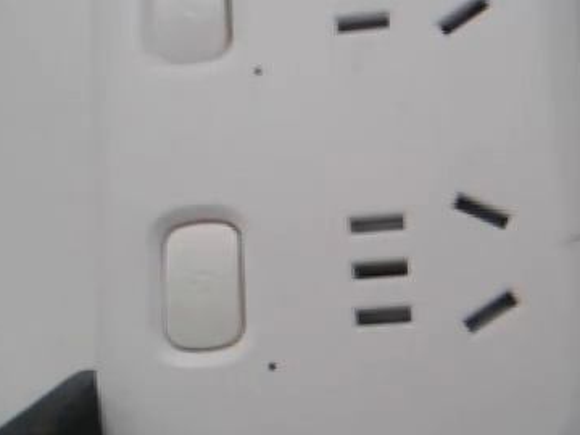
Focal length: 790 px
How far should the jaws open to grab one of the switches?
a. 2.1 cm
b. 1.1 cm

b

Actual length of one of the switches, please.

1.7 cm

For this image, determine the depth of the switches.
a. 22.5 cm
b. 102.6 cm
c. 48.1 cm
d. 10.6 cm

d

